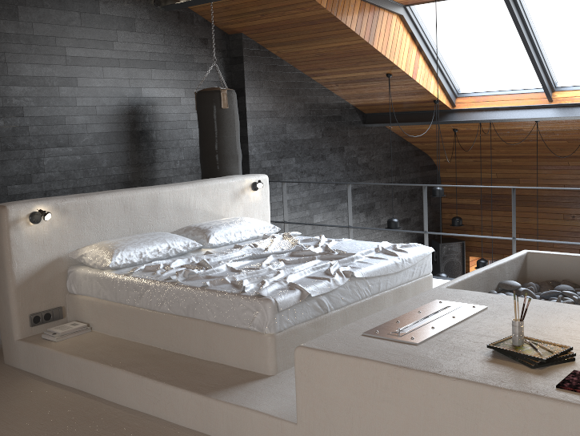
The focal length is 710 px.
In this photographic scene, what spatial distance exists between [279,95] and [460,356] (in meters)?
6.23

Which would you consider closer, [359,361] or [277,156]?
[359,361]

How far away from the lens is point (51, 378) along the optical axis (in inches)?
182

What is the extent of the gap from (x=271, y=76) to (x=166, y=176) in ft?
6.32

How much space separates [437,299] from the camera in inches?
152

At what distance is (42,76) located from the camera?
6.52 metres

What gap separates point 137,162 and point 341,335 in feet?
15.1

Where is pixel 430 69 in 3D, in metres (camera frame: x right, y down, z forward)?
(1.77, -1.86, 8.81)

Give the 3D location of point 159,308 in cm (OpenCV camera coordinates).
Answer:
(-82, 56, 449)

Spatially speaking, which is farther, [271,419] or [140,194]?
[140,194]

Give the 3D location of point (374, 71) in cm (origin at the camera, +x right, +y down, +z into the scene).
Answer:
(102, -177, 855)

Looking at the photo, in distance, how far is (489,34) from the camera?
26.9 feet

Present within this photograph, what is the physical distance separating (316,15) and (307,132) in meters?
2.09

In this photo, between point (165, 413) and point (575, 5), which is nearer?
point (165, 413)

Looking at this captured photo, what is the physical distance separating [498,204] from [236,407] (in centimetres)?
871

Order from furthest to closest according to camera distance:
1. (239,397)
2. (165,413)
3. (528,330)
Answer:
(165,413) → (239,397) → (528,330)

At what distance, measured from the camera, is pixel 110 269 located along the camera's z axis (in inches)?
194

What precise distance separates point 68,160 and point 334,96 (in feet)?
13.3

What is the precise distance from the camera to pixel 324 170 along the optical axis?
31.2 feet

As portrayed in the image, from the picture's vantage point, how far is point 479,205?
11568 mm

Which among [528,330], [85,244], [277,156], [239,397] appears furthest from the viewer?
[277,156]

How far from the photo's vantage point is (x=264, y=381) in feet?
12.6

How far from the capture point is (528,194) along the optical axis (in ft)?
36.1
